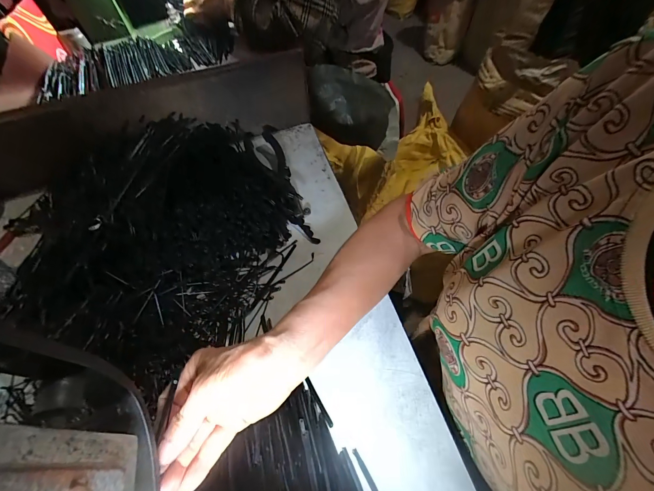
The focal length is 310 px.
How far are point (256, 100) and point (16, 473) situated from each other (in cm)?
50.4

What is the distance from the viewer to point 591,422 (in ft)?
0.56

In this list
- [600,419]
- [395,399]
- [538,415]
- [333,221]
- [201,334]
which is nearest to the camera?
[600,419]

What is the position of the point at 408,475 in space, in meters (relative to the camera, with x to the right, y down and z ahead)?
(0.070, 0.197, 0.265)

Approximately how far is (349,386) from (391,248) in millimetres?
143

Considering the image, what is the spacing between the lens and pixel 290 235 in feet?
1.36

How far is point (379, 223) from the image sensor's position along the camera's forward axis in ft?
1.08

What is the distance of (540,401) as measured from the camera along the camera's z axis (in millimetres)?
198

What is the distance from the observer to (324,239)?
0.41 meters

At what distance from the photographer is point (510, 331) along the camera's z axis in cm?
21.3

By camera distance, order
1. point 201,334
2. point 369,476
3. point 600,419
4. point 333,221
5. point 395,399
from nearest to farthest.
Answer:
point 600,419, point 369,476, point 395,399, point 201,334, point 333,221

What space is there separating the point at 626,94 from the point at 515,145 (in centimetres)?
6.4

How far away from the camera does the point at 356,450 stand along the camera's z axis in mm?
276

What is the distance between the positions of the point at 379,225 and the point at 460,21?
198.5 centimetres

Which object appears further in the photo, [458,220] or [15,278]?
[15,278]

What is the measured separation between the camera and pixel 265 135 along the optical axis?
0.52 meters

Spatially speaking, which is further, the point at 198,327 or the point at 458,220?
the point at 198,327

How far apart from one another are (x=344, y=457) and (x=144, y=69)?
78.6 cm

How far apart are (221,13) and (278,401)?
2.780ft

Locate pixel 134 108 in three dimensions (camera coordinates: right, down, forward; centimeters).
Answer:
(-28.6, -20.3, 45.9)

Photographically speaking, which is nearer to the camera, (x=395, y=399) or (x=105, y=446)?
(x=105, y=446)

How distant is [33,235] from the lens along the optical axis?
17.72 inches

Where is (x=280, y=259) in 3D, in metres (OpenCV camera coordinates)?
(-0.059, 0.018, 0.394)
